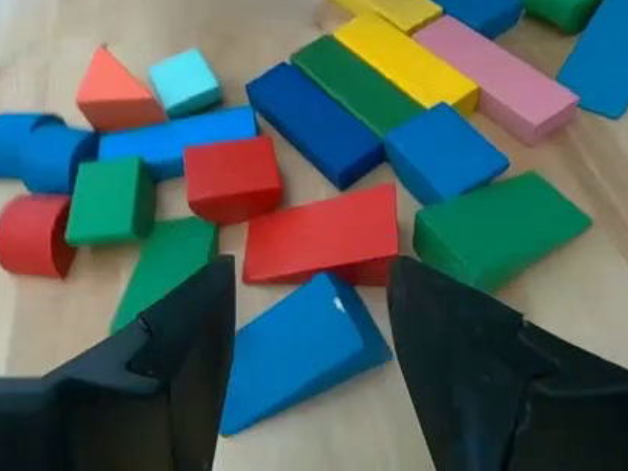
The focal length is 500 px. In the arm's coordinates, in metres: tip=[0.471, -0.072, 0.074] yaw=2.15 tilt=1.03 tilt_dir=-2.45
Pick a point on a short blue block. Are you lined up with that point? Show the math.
Short blue block: at (312, 342)
Going straight down, the gripper lands at: (331, 368)
Gap right in the picture ≈ -0.005 m
Gap up in the picture ≈ 0.008 m
Picture right, in the arm's axes = (cos(yaw), sin(yaw)) = (cos(2.15), sin(2.15)) = (-0.547, 0.837)
Picture up, in the arm's axes = (-sin(yaw), cos(yaw)) = (-0.837, -0.547)
Move = gap right * picture right + gap up * picture up = -0.005 * (-0.547, 0.837) + 0.008 * (-0.837, -0.547) = (-0.004, -0.009) m
Goal = tip + move = (0.471, -0.072) + (-0.004, -0.009) = (0.467, -0.081) m
Length of the move = sqrt((-0.004)^2 + (-0.009)^2) = 0.010 m
Lined up (within 0.02 m)? 0.010 < 0.02, so yes
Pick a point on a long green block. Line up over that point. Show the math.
Long green block: at (485, 233)
Going straight down, the gripper lands at: (331, 368)
Gap right in the picture ≈ 0.055 m
Gap up in the picture ≈ 0.040 m
Picture right, in the arm's axes = (cos(yaw), sin(yaw)) = (cos(2.15), sin(2.15)) = (-0.547, 0.837)
Picture up, in the arm's axes = (-sin(yaw), cos(yaw)) = (-0.837, -0.547)
Move = gap right * picture right + gap up * picture up = 0.055 * (-0.547, 0.837) + 0.040 * (-0.837, -0.547) = (-0.064, 0.024) m
Goal = tip + move = (0.471, -0.072) + (-0.064, 0.024) = (0.407, -0.048) m
Length of the move = sqrt((-0.064)^2 + 0.024^2) = 0.068 m
Lined up before moving (within 0.02 m)? 0.068 >= 0.02, so no
